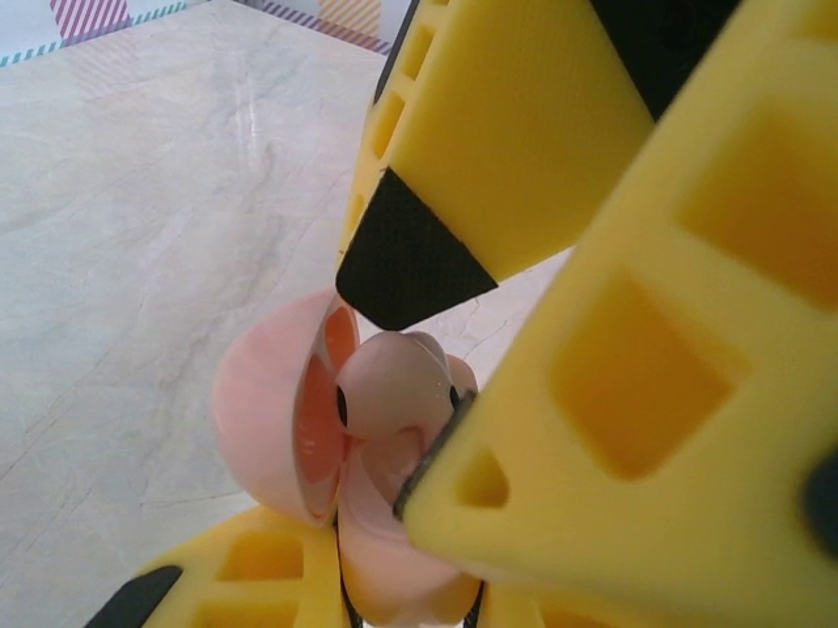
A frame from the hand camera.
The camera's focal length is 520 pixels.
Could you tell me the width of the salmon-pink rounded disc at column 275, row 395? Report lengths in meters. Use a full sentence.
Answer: To grasp the salmon-pink rounded disc at column 275, row 395, the gripper must open about 0.017 m.
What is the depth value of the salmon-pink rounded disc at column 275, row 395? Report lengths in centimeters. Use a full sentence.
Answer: The estimated depth of the salmon-pink rounded disc at column 275, row 395 from the camera is 6.7 cm.
